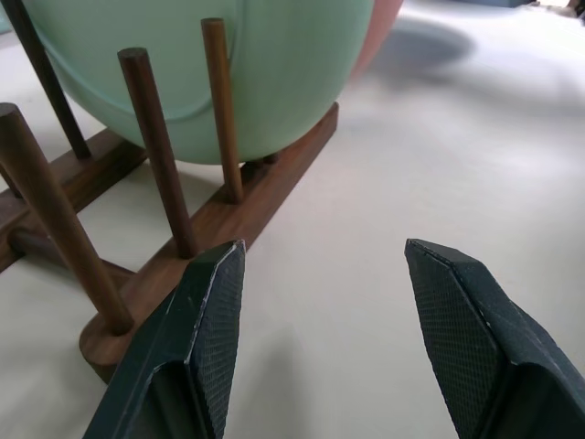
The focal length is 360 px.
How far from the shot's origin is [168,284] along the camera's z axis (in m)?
0.133

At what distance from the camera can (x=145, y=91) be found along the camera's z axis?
0.329ft

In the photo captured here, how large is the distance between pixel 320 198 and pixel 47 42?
0.150 meters

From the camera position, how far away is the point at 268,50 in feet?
0.420

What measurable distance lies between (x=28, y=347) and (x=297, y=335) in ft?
0.333

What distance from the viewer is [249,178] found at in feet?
0.593

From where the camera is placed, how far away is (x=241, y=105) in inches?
5.70

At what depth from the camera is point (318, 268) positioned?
0.164 m

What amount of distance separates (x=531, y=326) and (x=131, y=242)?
0.167 metres

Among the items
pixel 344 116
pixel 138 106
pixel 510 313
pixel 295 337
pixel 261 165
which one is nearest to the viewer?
pixel 510 313

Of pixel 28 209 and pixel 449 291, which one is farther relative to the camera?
pixel 28 209

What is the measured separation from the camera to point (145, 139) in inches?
4.30

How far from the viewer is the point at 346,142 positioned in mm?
243

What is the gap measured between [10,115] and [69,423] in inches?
3.87

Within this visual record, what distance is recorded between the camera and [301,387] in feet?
0.404

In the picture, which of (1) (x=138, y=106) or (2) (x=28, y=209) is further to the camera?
(2) (x=28, y=209)

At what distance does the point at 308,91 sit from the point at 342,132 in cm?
11.4

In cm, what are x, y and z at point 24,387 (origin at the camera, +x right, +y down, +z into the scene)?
(-9.3, 5.8, 12.3)

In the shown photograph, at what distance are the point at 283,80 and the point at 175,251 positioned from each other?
0.260 ft

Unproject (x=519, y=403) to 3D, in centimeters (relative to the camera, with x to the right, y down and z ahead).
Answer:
(3.8, 3.1, 6.0)

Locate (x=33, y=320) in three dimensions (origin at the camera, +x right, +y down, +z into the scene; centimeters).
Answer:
(-10.4, 4.0, 14.3)

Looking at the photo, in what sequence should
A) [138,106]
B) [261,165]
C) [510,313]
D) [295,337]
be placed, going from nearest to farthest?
[510,313], [138,106], [295,337], [261,165]

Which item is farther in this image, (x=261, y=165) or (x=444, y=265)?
(x=261, y=165)
